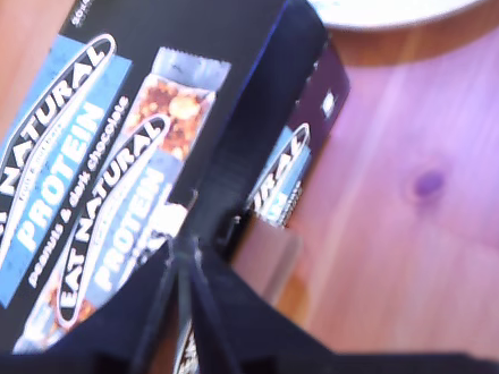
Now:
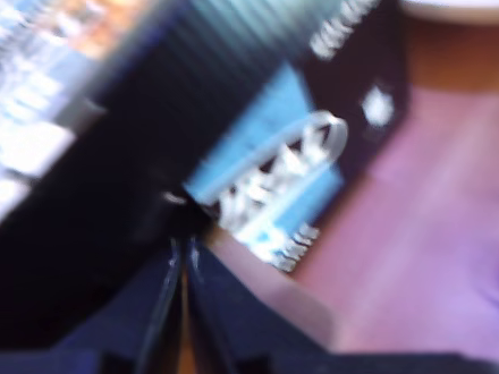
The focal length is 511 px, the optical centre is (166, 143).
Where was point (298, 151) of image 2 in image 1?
[289, 154]
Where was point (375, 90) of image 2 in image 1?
[329, 94]
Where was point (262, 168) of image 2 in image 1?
[272, 172]
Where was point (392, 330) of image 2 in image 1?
[359, 231]
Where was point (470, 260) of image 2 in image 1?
[397, 180]
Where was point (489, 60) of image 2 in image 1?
[394, 39]
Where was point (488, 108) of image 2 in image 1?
[397, 76]
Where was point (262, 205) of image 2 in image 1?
[273, 189]
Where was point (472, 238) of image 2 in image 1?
[397, 167]
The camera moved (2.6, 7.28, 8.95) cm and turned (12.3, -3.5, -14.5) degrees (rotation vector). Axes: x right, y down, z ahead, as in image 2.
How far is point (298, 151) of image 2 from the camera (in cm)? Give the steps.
In image 1: (289, 154)
Lens distortion: small
Without the rotation = (289, 154) rotated by (-12.3, 3.5, 14.5) degrees = (306, 303)
Shift in y = 303 − 151 = 152 px
Pixels from centre = 303 − 143 = 160 px
Depth = (focal length × move down − pixels from centre × move ahead) ÷ shift = (511 × 7.28 − 160 × 8.95) ÷ 152 = (3720.08 − 1432) ÷ 152 = 2288.08 ÷ 152 = 15.1 cm
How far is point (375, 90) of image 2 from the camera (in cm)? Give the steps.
In image 1: (329, 94)
Lens distortion: small
Without the rotation = (329, 94) rotated by (-12.3, 3.5, 14.5) degrees = (359, 251)
Shift in y = 251 − 90 = 161 px
Pixels from centre = 251 − 143 = 108 px
Depth = (focal length × move down − pixels from centre × move ahead) ÷ shift = (511 × 7.28 − 108 × 8.95) ÷ 161 = (3720.08 − 966.6) ÷ 161 = 2753.48 ÷ 161 = 17.1 cm
